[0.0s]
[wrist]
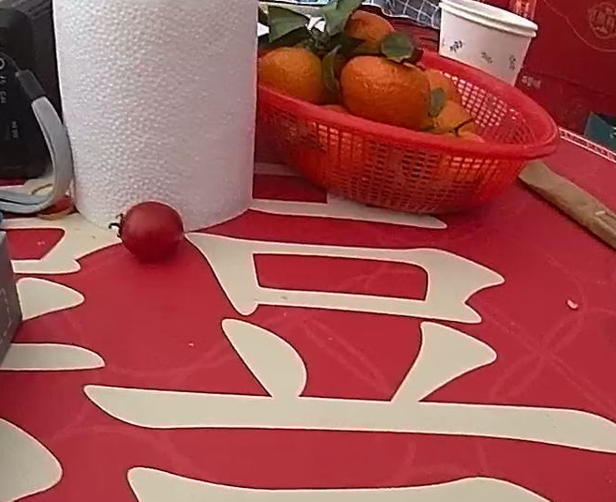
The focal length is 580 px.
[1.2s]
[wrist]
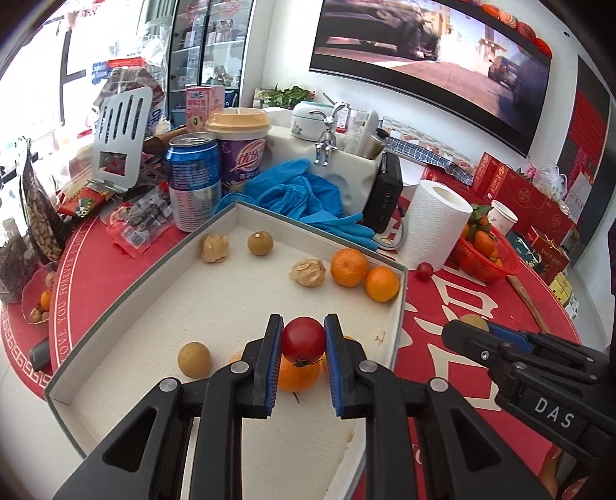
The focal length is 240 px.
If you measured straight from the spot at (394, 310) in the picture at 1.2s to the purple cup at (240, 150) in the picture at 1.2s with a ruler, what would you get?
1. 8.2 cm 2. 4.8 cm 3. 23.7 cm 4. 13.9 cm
3. 23.7 cm
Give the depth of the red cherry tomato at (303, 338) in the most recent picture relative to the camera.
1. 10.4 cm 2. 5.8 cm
1. 10.4 cm
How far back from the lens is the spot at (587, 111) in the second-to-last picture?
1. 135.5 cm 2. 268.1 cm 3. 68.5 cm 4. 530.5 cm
1. 135.5 cm
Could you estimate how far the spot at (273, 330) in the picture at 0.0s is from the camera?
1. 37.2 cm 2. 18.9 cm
2. 18.9 cm
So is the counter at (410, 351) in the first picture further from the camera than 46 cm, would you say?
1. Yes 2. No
2. No
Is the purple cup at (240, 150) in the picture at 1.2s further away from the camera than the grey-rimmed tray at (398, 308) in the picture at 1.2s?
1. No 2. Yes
2. Yes
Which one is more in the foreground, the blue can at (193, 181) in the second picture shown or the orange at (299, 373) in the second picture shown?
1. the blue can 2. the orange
2. the orange
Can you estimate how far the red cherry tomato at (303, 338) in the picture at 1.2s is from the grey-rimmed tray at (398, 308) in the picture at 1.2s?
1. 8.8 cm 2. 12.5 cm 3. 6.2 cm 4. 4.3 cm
2. 12.5 cm
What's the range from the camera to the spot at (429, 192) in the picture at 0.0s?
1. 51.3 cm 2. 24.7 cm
2. 24.7 cm
